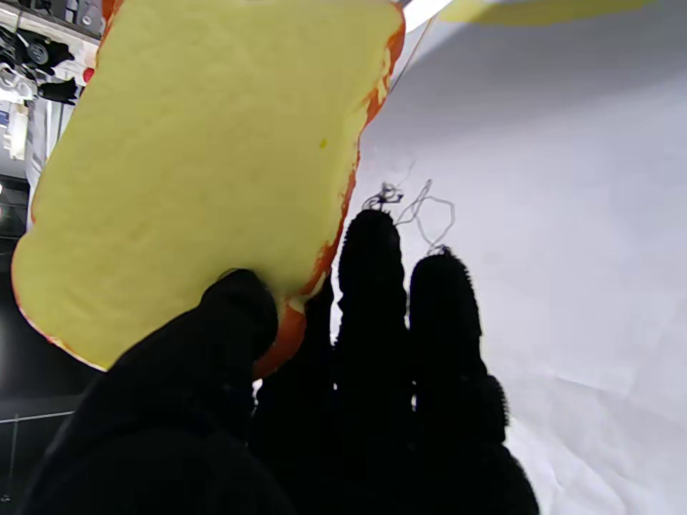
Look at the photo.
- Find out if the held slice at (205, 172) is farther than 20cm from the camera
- No
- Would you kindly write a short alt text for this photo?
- Black, fuzzy-looking fingers hold a flat yellow piece with an orange-red edge above a white surface.
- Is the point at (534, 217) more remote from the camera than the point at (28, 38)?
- No
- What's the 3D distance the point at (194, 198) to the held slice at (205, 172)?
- 0.8cm
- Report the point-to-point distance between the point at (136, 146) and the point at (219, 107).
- 2.7cm
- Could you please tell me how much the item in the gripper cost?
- Sorry, the photo can't show its price.
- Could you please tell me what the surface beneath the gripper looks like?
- White and slightly creased, like paper or a sheet
